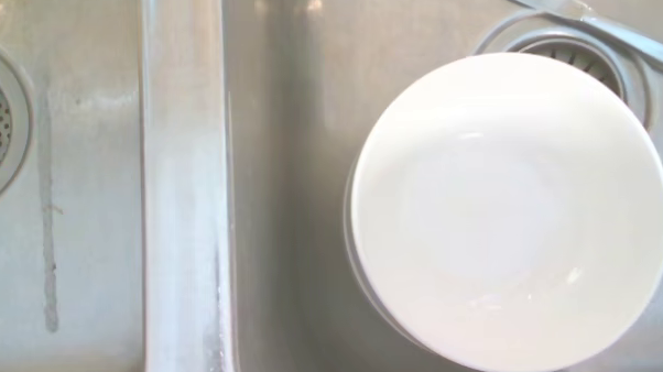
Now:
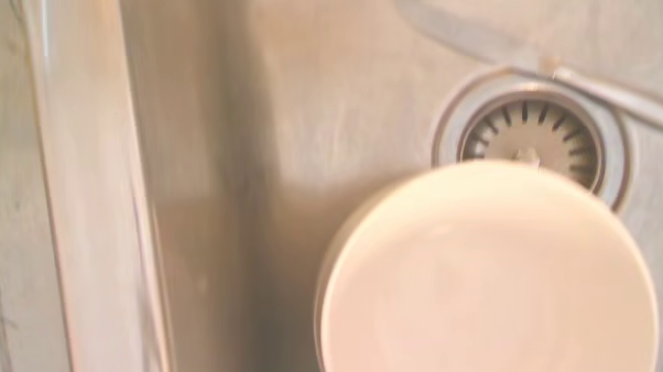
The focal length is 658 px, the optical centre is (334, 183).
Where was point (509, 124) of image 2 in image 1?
hidden
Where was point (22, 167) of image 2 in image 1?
[86, 67]
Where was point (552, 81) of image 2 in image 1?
[580, 28]
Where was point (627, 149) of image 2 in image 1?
[648, 95]
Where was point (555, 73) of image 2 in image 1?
[582, 18]
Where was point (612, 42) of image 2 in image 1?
out of view
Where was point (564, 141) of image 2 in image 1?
hidden
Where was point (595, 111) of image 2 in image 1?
[619, 59]
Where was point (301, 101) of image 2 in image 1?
[345, 28]
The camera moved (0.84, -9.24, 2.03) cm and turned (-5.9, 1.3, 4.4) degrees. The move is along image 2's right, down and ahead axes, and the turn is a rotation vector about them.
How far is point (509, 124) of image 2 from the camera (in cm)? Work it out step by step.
Match in image 1: hidden, so can't triangulate
Depth ~ 39.0 cm
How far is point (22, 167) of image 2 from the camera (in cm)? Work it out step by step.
Match in image 1: (86, 67)
Lens distortion: small
Without the rotation = (86, 67) rotated by (5.9, -1.3, -4.4) degrees = (52, 15)
Parallax in y = 15 - 167 = -152 px
Pixels from centre = 15 - 183 = -168 px
Depth = (focal length * move down - pixels from centre * move ahead) / parallax = (658 * (-9.24) - (-168) * 2.03) / (-152) = (-6079.92 - (-341.04)) / (-152) = -5738.88 / (-152) = 37.8 cm
